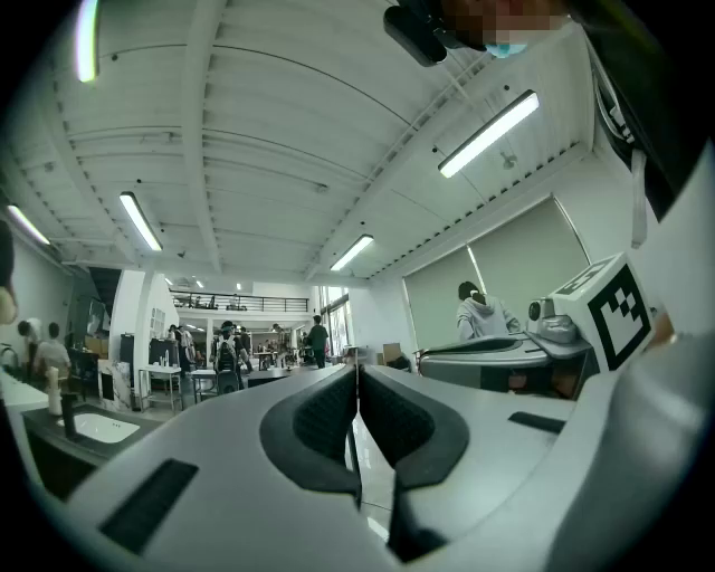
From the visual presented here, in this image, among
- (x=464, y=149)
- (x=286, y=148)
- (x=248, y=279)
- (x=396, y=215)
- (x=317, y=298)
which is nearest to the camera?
(x=464, y=149)

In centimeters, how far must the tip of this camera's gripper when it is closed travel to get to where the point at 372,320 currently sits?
527.5

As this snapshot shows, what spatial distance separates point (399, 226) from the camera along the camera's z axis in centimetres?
305.5

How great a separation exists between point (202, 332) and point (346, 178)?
6.514 m

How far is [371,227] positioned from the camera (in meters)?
2.983

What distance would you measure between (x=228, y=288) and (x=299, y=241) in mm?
3647

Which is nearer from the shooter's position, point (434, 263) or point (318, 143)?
point (318, 143)

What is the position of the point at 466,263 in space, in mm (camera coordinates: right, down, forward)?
(2304, -465, 3232)

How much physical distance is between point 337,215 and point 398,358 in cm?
379.3

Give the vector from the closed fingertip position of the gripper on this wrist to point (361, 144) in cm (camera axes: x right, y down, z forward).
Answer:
(2.6, -157.9, 141.6)

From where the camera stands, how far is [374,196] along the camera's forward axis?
81.60 inches

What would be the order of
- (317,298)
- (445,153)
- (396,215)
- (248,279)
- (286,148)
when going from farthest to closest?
(317,298) → (248,279) → (396,215) → (445,153) → (286,148)

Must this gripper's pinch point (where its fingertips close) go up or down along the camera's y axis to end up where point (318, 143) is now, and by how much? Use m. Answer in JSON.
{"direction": "up", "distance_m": 1.537}

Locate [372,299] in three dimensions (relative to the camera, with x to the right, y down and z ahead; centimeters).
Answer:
(45.0, 47.6, 526.3)

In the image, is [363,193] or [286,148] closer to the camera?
[286,148]

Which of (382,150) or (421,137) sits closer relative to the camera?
(421,137)

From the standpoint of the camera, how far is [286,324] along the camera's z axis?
16.566 ft

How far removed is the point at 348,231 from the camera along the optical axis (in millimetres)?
2818

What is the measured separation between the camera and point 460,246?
3252 mm

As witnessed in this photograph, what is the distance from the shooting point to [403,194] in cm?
230.5

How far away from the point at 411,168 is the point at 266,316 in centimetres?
525.4

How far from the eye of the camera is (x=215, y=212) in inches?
76.58

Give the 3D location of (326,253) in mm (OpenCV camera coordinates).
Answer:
(-642, -651, 3376)

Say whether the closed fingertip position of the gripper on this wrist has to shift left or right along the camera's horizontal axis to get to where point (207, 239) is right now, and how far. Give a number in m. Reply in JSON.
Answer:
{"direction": "left", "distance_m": 2.473}

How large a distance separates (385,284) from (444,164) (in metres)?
3.646

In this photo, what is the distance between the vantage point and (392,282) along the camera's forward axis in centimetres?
465.7

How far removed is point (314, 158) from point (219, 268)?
305.3cm
